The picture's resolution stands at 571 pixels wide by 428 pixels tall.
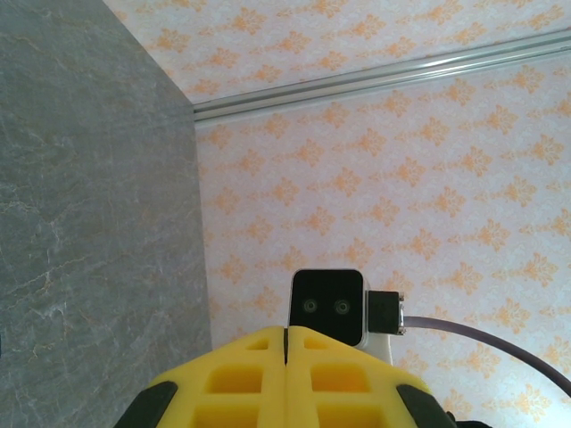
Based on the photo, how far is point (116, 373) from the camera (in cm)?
35.9

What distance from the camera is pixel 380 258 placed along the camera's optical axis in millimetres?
660

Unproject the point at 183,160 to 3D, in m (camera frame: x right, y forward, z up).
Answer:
(-0.172, 0.617, 0.096)

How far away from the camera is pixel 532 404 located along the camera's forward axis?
0.59 meters

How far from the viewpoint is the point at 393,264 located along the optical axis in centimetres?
65.4

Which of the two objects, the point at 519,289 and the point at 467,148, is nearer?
the point at 519,289

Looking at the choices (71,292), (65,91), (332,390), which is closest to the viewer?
(332,390)

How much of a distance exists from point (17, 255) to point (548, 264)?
29.79 inches

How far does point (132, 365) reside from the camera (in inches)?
15.28

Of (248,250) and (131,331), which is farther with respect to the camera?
(248,250)

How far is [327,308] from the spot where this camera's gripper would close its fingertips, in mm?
100

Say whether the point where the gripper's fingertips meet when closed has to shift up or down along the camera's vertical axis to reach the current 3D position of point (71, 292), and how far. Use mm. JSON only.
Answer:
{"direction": "down", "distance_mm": 36}

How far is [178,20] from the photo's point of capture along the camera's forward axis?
509 mm

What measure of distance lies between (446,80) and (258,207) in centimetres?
44.9

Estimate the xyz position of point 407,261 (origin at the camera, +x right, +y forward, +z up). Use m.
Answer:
(0.234, 0.651, -0.087)

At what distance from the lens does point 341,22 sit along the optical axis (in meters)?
0.56

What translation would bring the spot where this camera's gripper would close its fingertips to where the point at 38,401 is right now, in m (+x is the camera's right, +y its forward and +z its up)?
(-0.188, 0.174, -0.109)

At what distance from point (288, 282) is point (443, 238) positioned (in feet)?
0.99

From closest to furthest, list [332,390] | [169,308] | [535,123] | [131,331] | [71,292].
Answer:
[332,390] → [71,292] → [131,331] → [169,308] → [535,123]

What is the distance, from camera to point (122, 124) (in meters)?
0.44

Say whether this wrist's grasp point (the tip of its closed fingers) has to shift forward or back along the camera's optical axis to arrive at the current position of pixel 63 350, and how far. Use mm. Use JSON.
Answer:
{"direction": "forward", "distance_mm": 204}

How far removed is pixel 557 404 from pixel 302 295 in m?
0.65

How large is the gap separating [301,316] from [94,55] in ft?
1.29

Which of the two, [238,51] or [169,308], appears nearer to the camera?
[169,308]

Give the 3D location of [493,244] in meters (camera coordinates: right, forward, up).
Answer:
(0.384, 0.629, -0.054)

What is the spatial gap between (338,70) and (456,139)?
26.3cm

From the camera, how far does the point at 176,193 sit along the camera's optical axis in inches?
22.34
